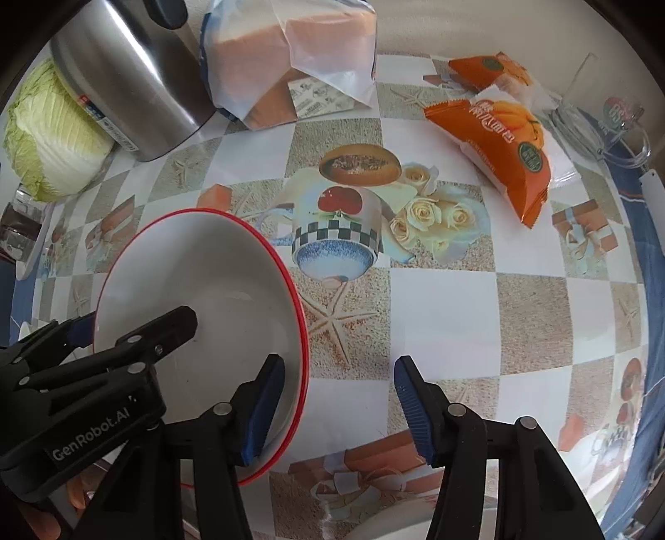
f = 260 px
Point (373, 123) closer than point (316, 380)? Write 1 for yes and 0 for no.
0
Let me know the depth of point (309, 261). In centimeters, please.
14.4 cm.
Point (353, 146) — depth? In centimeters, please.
15.8 cm.
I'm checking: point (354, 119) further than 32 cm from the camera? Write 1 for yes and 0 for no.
0
